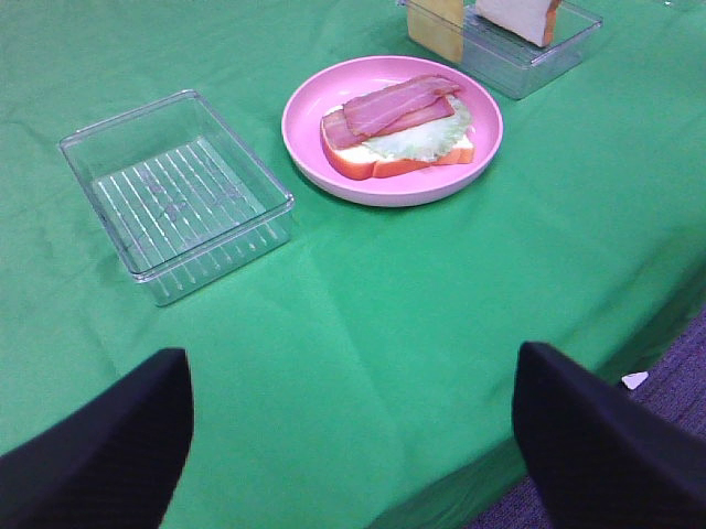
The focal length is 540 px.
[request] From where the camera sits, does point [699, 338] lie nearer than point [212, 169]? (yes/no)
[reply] No
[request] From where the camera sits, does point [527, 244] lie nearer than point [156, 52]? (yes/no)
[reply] Yes
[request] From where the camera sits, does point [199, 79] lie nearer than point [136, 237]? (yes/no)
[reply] No
